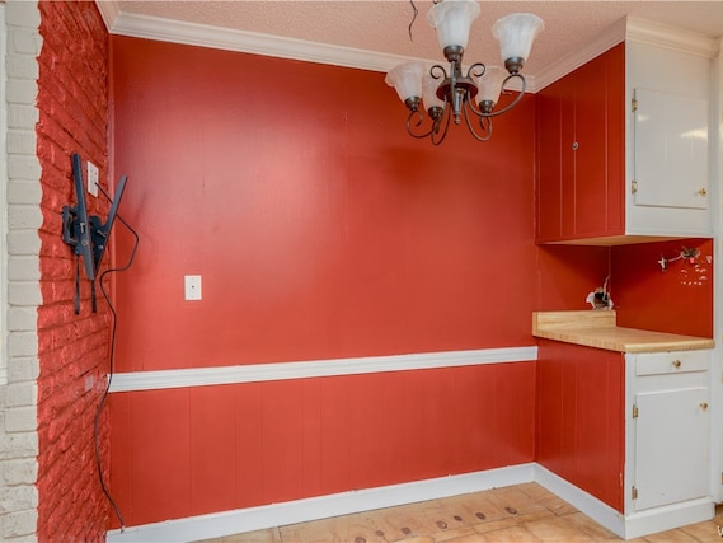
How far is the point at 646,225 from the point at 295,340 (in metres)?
1.77

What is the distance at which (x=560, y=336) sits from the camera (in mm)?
2378

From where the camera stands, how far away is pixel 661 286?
2351 millimetres

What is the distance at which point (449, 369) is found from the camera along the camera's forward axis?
7.94 ft

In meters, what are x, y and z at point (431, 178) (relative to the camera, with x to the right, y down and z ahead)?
(0.39, -0.51, 2.39)

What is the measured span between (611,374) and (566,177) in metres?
1.05

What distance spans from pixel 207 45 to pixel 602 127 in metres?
1.94

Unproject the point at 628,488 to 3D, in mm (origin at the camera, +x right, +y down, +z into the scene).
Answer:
(1236, 1007, 1995)

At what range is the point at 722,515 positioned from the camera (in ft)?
7.16

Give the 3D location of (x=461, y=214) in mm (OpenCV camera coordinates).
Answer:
(566, -322, 2440)

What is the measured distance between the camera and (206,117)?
6.74 feet

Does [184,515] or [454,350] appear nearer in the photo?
[184,515]

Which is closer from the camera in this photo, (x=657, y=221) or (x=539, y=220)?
(x=657, y=221)

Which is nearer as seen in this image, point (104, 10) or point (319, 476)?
point (104, 10)

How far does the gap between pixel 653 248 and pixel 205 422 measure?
254 centimetres

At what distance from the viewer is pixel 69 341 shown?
1467mm

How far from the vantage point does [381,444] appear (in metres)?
2.30

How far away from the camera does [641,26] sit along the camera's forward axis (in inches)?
78.3

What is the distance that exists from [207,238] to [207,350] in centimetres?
53

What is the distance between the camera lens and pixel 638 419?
2.00 metres

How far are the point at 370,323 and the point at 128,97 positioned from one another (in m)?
1.55
